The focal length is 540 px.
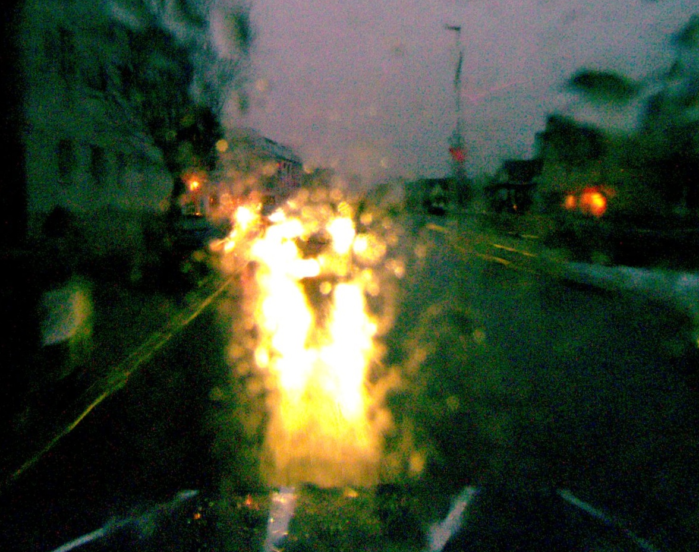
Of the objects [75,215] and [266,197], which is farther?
[266,197]

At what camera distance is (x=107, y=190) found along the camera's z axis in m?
15.8

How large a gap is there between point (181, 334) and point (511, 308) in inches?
201

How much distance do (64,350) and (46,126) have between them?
1040 centimetres

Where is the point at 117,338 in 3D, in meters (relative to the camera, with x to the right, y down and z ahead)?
(-3.12, 0.83, 6.98)

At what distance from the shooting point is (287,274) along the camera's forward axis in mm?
14250

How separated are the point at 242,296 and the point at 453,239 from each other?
1293 cm

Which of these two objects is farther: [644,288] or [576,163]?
[576,163]

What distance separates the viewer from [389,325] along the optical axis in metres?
8.02

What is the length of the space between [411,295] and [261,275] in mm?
4897

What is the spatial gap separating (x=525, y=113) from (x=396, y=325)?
15365mm

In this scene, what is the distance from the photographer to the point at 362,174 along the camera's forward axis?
30101 mm

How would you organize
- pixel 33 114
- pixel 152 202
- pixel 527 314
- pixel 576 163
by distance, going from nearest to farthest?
pixel 527 314, pixel 33 114, pixel 152 202, pixel 576 163

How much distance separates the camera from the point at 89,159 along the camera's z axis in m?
14.4

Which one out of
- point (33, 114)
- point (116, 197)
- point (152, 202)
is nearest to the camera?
point (33, 114)

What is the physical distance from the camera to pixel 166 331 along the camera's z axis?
7.62 meters

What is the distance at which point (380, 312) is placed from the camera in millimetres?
8959

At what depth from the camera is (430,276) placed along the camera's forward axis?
13.1 metres

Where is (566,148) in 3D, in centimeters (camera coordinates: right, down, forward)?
(2462, -1505, 6516)

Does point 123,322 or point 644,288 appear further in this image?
point 644,288

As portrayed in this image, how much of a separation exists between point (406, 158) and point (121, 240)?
1144 cm

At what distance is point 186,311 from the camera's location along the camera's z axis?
360 inches

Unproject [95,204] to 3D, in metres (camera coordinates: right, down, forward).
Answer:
(-7.52, -2.07, 14.91)
